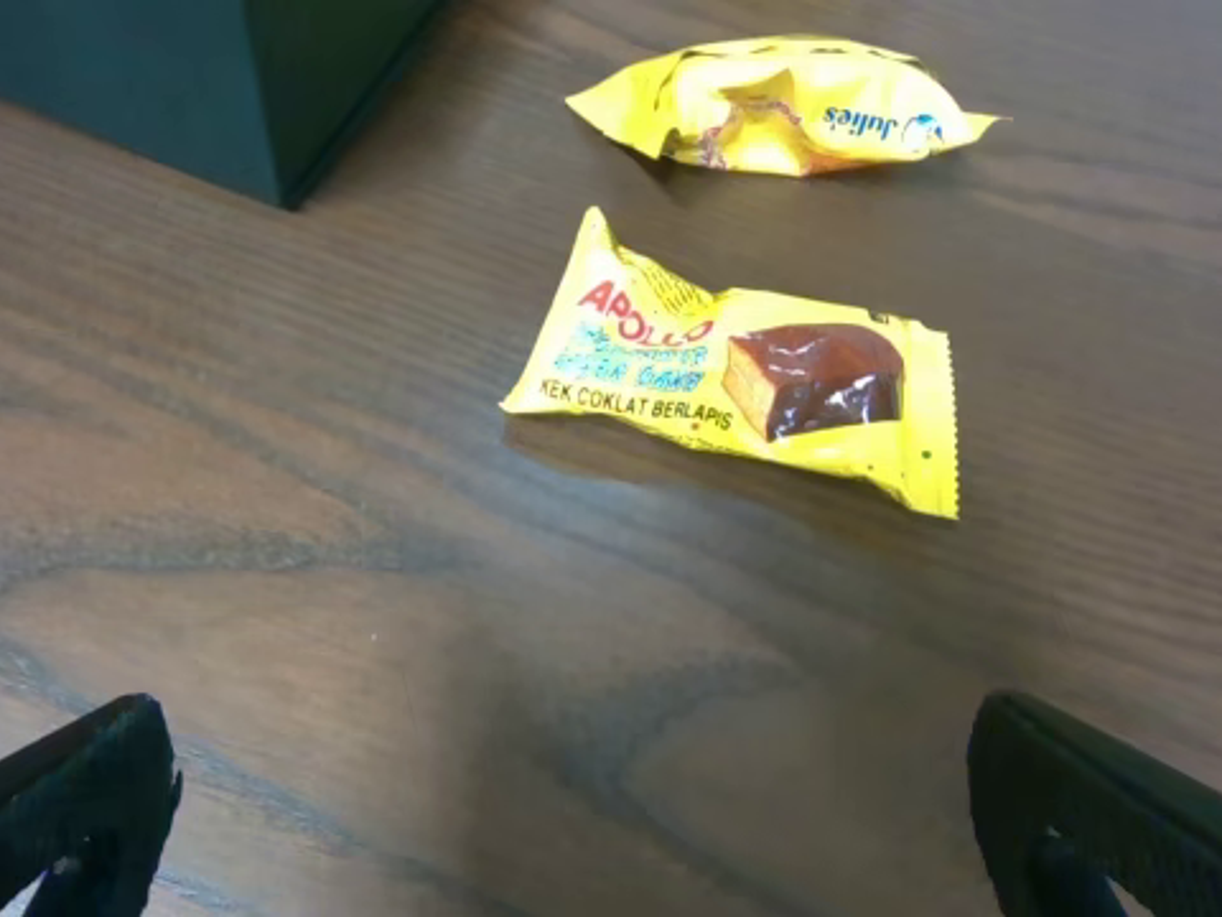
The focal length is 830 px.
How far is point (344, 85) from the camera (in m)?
0.231
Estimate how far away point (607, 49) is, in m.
0.281
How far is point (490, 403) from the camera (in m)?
0.209
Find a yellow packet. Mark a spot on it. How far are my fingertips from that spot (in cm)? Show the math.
Where the fingertips would meet: at (556, 758), depth ~ 9.5 cm
Yellow packet: at (787, 380), depth ~ 19.5 cm
Forward = object depth - fingertip depth = 19.5 - 9.5 = 10.0 cm
Right of the fingertips ~ 5.4 cm
Down from the fingertips ~ -5.2 cm
Distance = sqrt(forward**2 + right**2 + down**2) = sqrt(10.0**2 + 5.4**2 + (-5.2)**2) = 12.5 cm
